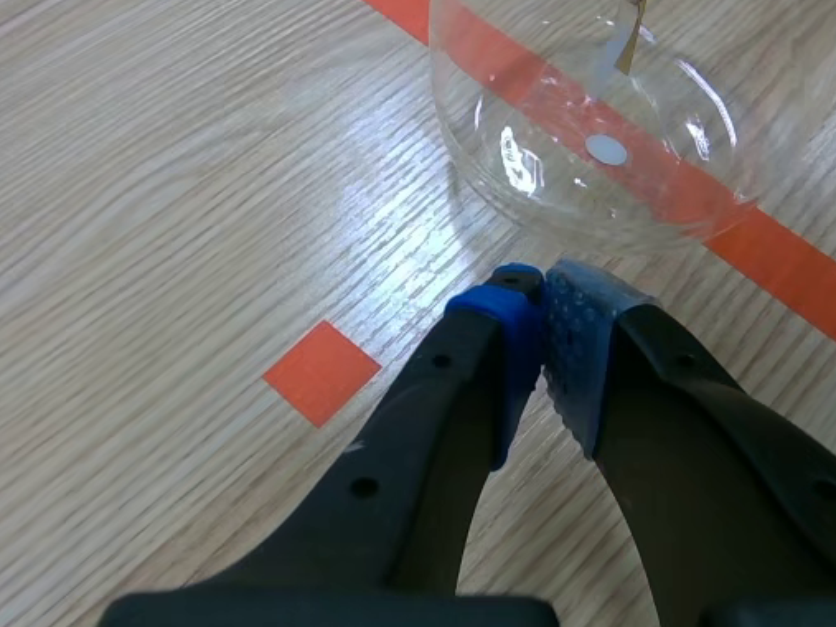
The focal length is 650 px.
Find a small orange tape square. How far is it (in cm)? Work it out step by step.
Pixel: (325, 368)
Edges: (290, 404), (352, 342)
Span in the image = √((352 − 290)² + (404 − 342)²) = 88 px
Real span ≈ 2.0 cm
Depth = focal length × real span ÷ span in the image = 650 × 2.0 ÷ 88 = 14.8 cm
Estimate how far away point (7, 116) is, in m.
0.192
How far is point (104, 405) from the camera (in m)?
0.149
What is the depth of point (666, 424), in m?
0.084
